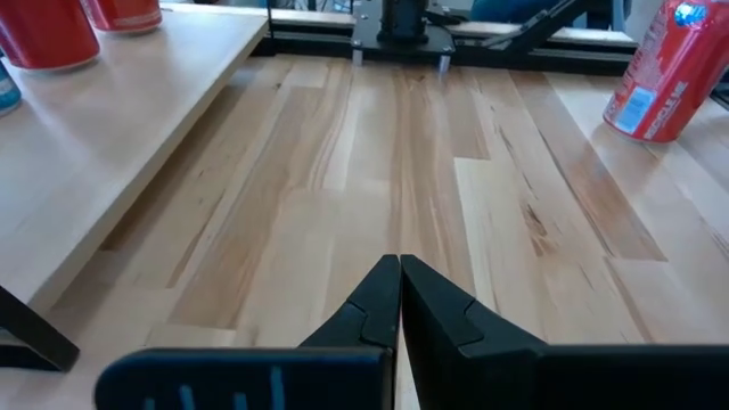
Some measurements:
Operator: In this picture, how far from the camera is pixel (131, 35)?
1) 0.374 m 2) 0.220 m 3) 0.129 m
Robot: 1) 0.374 m
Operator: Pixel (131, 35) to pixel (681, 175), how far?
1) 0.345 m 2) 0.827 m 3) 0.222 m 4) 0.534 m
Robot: 4) 0.534 m
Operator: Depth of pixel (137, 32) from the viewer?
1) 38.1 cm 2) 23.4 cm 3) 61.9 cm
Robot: 1) 38.1 cm
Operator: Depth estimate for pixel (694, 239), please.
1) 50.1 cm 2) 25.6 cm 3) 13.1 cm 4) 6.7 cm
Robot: 2) 25.6 cm
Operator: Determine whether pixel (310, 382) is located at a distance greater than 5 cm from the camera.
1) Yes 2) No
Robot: 2) No
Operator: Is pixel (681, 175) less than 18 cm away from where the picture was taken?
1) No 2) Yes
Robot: 1) No
